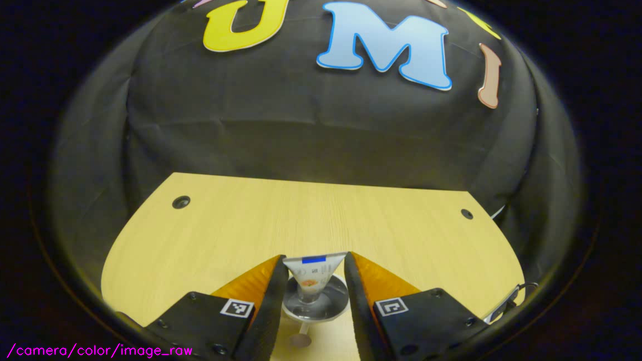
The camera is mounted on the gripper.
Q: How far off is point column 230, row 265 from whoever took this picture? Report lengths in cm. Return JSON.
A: {"estimate_cm": 25.3}
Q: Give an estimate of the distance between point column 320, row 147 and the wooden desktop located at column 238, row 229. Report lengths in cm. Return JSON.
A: {"estimate_cm": 35.1}
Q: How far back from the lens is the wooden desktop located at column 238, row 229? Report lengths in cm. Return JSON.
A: {"estimate_cm": 33.6}
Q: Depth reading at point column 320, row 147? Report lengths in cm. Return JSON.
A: {"estimate_cm": 53.4}
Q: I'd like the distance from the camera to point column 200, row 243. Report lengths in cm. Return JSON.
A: {"estimate_cm": 27.8}
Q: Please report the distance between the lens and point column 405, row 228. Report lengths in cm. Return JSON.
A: {"estimate_cm": 39.2}
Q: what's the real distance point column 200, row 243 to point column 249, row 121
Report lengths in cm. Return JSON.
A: {"estimate_cm": 41.2}
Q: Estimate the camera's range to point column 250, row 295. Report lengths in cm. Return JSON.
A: {"estimate_cm": 7.5}
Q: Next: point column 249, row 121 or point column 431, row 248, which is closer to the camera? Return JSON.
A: {"estimate": "point column 431, row 248"}
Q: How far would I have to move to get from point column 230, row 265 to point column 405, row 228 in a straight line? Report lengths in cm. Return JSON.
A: {"estimate_cm": 39.8}
